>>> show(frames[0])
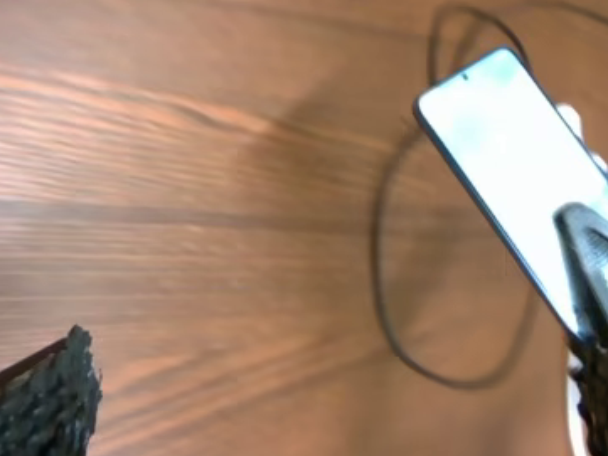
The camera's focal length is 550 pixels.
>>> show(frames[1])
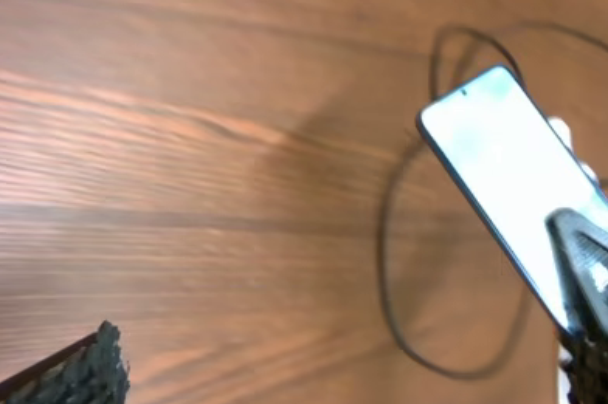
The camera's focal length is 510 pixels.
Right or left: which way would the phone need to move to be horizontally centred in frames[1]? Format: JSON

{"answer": "left"}

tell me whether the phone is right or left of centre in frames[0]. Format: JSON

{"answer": "right"}

